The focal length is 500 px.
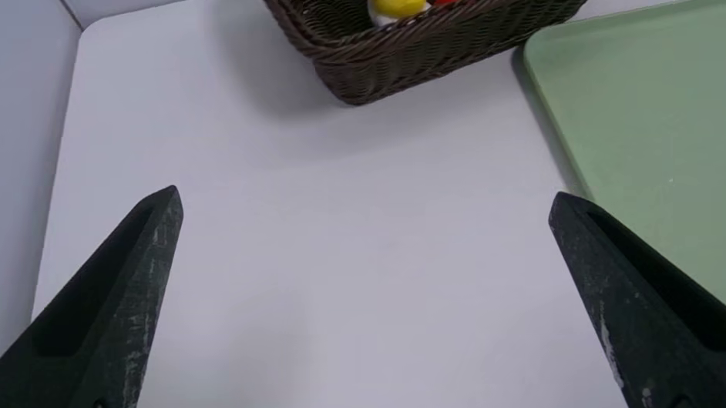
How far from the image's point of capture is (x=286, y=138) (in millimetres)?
425

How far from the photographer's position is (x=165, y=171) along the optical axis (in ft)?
1.37

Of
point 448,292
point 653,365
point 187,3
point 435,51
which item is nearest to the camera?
point 653,365

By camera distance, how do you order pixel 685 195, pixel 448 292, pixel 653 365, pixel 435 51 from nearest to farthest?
pixel 653 365 → pixel 448 292 → pixel 685 195 → pixel 435 51

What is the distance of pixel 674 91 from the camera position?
414mm

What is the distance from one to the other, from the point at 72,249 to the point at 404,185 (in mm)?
272

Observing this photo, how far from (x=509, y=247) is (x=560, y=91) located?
0.500 feet

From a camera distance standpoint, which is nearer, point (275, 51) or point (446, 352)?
point (446, 352)

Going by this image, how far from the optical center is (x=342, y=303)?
345 mm

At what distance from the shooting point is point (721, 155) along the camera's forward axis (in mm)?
381

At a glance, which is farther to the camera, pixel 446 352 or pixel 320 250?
pixel 320 250

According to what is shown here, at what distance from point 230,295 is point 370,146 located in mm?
164

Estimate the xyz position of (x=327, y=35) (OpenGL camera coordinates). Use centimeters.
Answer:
(-3.4, 15.9, -47.0)

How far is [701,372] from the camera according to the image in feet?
0.25

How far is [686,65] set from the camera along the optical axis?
1.400ft

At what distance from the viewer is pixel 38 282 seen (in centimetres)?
37.1

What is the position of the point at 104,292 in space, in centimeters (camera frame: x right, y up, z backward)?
(-4.5, -1.5, -8.3)

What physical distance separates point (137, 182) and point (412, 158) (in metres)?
0.23

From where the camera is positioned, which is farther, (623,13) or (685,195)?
(623,13)

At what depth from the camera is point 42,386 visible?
2.51 inches

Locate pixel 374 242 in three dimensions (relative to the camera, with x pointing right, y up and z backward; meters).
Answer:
(0.008, -0.029, -0.367)

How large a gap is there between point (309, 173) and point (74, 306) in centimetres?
32.7

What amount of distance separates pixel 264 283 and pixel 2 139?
250 mm
